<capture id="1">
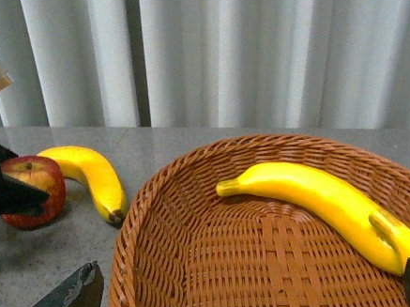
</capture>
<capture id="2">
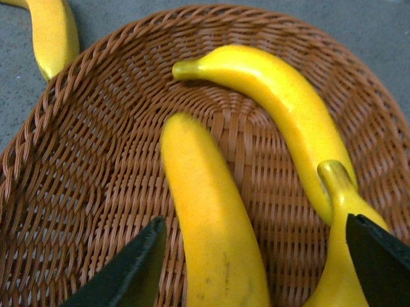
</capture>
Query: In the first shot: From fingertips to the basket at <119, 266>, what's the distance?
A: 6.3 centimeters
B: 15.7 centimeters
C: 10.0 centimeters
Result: B
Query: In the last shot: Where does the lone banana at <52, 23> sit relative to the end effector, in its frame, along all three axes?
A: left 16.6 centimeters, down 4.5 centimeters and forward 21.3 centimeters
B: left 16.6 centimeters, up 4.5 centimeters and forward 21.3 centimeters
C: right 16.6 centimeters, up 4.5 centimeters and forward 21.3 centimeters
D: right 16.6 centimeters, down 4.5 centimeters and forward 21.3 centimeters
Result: B
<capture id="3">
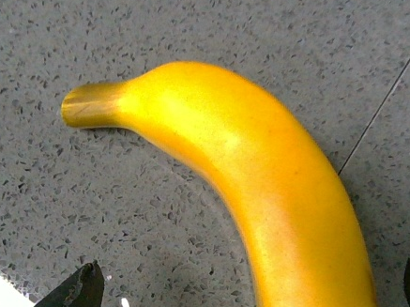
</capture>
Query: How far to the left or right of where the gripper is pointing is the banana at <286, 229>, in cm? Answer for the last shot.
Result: right 1.2 centimeters
